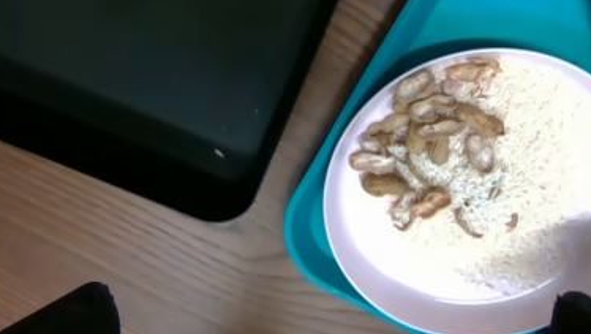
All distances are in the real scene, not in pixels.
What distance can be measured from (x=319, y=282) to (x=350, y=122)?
4.34 inches

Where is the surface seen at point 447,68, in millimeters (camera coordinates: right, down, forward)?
(84, -54, 272)

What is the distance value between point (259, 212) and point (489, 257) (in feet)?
0.480

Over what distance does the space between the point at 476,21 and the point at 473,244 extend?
133 millimetres

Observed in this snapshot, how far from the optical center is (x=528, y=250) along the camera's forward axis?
310 mm

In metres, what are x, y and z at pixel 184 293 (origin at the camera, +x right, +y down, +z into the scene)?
(-0.075, 0.086, 0.366)

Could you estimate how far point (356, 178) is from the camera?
0.303 meters

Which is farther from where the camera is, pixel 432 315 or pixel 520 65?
pixel 432 315

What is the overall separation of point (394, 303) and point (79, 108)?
8.92 inches

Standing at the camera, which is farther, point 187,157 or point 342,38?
point 187,157

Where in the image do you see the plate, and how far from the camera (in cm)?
(492, 185), 28.9 cm

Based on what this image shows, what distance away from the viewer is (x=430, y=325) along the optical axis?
32.7 centimetres

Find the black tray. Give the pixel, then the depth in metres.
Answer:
[98,2], 0.290 metres

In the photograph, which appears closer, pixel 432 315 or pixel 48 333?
pixel 48 333

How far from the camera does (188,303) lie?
0.369m

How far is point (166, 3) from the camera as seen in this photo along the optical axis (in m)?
0.286

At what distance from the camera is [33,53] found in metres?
0.307

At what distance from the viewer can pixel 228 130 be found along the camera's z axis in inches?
12.26

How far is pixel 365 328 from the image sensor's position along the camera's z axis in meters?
0.361
